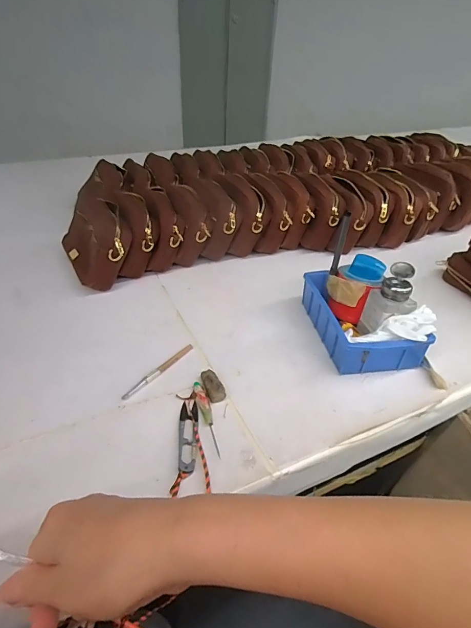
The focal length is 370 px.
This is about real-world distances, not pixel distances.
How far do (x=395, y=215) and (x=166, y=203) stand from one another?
19.34 inches

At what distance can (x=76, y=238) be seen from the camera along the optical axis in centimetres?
73.8

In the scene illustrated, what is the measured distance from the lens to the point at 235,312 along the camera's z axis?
66.4cm

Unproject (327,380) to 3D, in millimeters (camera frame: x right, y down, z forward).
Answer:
(129, 94, 529)

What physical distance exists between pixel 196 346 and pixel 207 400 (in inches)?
4.34

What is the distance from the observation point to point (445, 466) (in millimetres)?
613

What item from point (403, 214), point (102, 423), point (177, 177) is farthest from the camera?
point (177, 177)

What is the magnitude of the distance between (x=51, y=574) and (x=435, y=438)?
61.5cm

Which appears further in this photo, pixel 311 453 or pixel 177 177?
pixel 177 177

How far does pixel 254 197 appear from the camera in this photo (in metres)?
0.752

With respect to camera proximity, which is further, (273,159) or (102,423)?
(273,159)

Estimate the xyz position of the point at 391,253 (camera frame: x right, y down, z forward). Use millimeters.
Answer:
(362, -140, 871)

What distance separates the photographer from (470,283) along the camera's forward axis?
0.713 metres

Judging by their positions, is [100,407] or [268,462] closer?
[268,462]

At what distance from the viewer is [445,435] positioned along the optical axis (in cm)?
61.8

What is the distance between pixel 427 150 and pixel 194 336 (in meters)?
0.988

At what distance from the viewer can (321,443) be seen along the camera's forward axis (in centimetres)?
44.4

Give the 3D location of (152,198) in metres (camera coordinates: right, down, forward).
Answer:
(-0.160, -0.222, 0.723)

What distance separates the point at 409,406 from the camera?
0.495 m

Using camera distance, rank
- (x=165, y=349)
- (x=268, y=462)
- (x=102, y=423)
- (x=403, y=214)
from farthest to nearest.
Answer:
(x=403, y=214) > (x=165, y=349) > (x=102, y=423) > (x=268, y=462)

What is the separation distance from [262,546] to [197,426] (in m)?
0.296

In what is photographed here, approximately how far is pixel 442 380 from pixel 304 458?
244mm

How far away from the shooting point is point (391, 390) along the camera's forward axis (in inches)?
20.26
